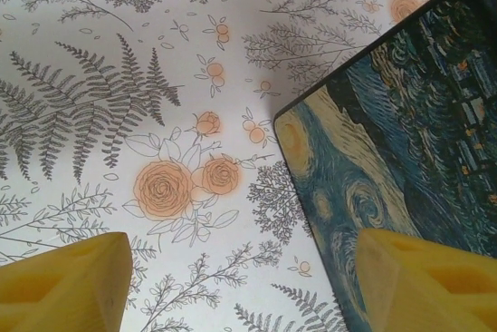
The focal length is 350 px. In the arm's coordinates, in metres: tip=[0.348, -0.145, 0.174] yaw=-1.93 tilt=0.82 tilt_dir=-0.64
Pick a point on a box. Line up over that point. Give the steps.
Box: at (415, 143)
Going straight down, the gripper lands at: (178, 241)
Gap right in the picture ≈ 0.086 m
Gap up in the picture ≈ 0.040 m
Picture right, in the arm's axes = (cos(yaw), sin(yaw)) = (cos(-1.93), sin(-1.93)) = (-0.352, -0.936)
Picture up, in the arm's axes = (-sin(yaw), cos(yaw)) = (0.936, -0.352)
Move = gap right × picture right + gap up × picture up = 0.086 × (-0.352, -0.936) + 0.040 × (0.936, -0.352) = (0.007, -0.095) m
Goal = tip + move = (0.348, -0.145) + (0.007, -0.095) = (0.355, -0.240) m
Distance to move = √(0.007² + (-0.095)²) = 0.095 m
Lined up to begin with (within 0.02 m)? 0.095 ≥ 0.02, so no
